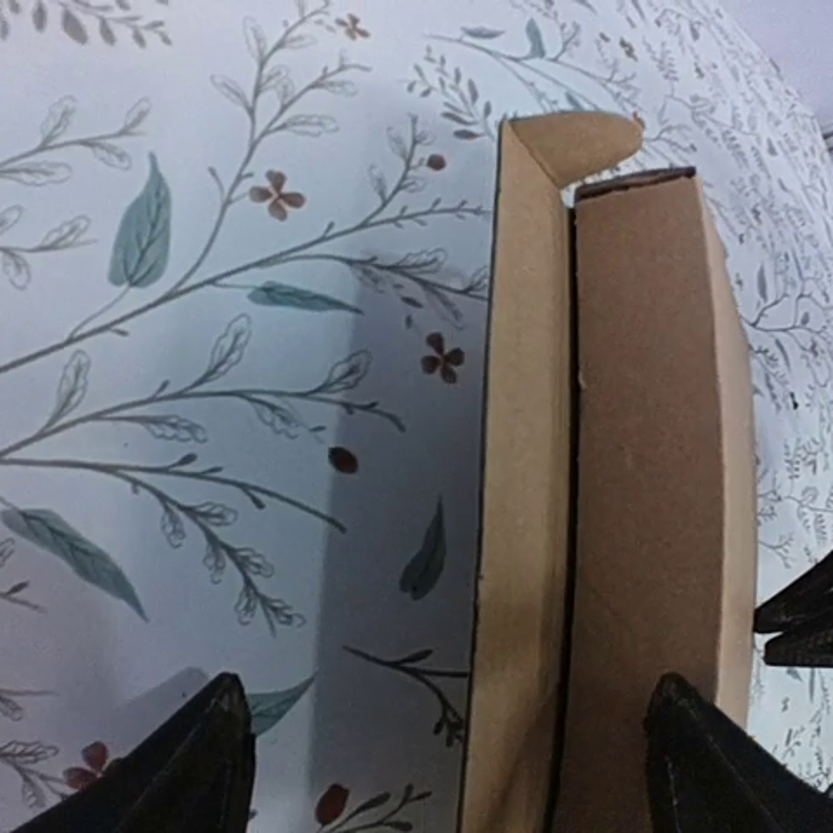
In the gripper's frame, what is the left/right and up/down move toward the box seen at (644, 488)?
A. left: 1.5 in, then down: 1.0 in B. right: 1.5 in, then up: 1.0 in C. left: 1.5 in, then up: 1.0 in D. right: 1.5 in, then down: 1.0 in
B
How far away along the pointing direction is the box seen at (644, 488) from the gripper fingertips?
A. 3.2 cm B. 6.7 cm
A
